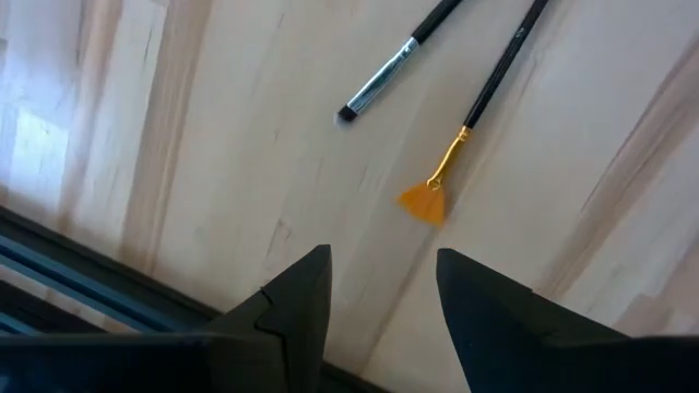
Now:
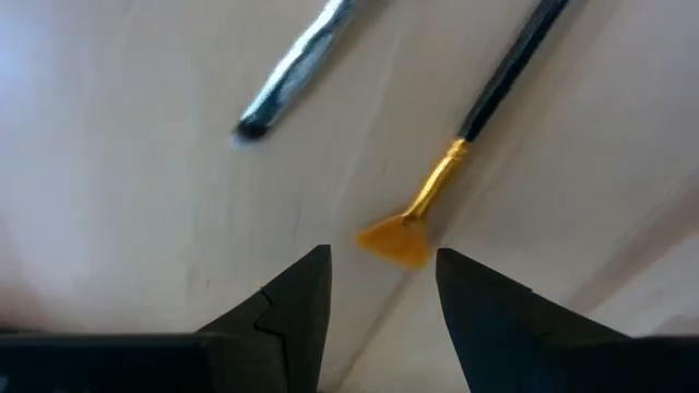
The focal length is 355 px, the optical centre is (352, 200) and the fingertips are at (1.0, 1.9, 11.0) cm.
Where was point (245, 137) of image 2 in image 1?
[342, 119]
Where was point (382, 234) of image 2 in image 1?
[414, 195]
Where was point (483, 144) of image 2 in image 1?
[478, 131]
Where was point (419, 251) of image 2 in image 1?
[441, 211]
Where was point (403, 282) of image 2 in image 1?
[429, 237]
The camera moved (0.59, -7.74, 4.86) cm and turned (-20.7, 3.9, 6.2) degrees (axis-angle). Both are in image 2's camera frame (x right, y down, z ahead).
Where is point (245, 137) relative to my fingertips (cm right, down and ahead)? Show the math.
Match in image 1: (342, 119)
Lens distortion: small
Without the rotation = (342, 119) rotated by (20.7, -3.9, -6.2) degrees = (296, -33)
Shift in y = -33 − 137 = -170 px
Pixels from centre = -33 − 200 = -233 px
Depth = (focal length × move down − pixels from centre × move ahead) / shift = (355 × (-7.74) − (-233) × 4.86) / (-170) = (-2747.7 − (-1132.38)) / (-170) = -1615.32 / (-170) = 9.5 cm
Right of the camera = (x − centre x) × depth / focal length = (245 − 352) × 9.5 / 355 = -2.9 cm
Down from the camera = (y − centre y) × depth / focal length = (137 − 200) × 9.5 / 355 = -1.7 cm
Offset = (right, down, depth) − fingertips = (-2.9, -1.7, 9.5) − (1.0, 1.9, 11.0) = (-3.9, -3.6, -1.5) cm
Is that point where the fingertips would close? no
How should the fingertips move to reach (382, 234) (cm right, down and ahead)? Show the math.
Match in image 1: (414, 195)
Lens distortion: small
Without the rotation = (414, 195) rotated by (20.7, -3.9, -6.2) degrees = (385, 55)
Shift in y = 55 − 234 = -179 px
Pixels from centre = 55 − 200 = -145 px
Depth = (focal length × move down − pixels from centre × move ahead) / shift = (355 × (-7.74) − (-145) × 4.86) / (-179) = (-2747.7 − (-704.7)) / (-179) = -2043 / (-179) = 11.4 cm
Right of the camera = (x − centre x) × depth / focal length = (382 − 352) × 11.4 / 355 = 1.0 cm
Down from the camera = (y − centre y) × depth / focal length = (234 − 200) × 11.4 / 355 = 1.1 cm
Offset = (right, down, depth) − fingertips = (1.0, 1.1, 11.4) − (1.0, 1.9, 11.0) = (0.0, -0.8, 0.4) cm
Is that point where the fingertips would close? maybe
